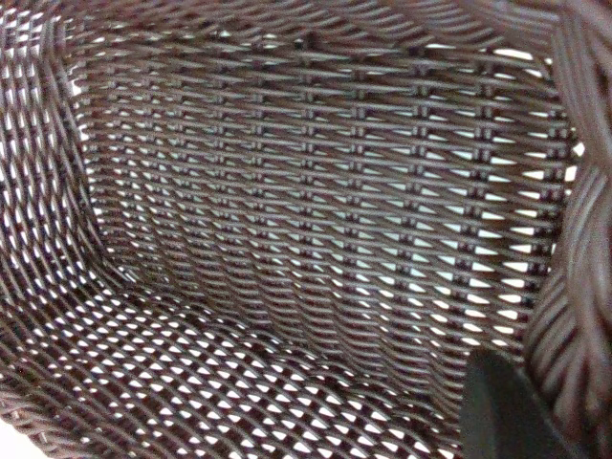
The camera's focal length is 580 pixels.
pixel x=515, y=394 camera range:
0.10 m
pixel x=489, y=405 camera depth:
0.10 m
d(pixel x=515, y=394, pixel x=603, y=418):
0.02 m
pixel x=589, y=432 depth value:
0.11 m
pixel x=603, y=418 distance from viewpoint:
0.11 m
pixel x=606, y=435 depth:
0.11 m
